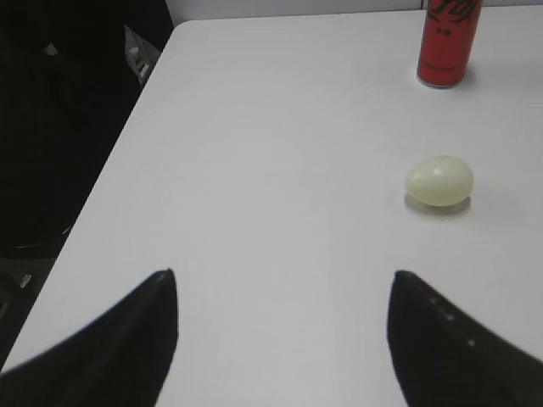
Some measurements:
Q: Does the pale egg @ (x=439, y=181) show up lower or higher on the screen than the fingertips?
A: higher
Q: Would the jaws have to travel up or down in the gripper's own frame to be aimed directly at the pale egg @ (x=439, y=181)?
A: down
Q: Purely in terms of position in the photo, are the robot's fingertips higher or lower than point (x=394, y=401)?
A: higher
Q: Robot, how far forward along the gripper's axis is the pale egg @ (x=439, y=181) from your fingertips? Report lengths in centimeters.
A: 23.0
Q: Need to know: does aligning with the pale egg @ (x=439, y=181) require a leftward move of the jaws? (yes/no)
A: no
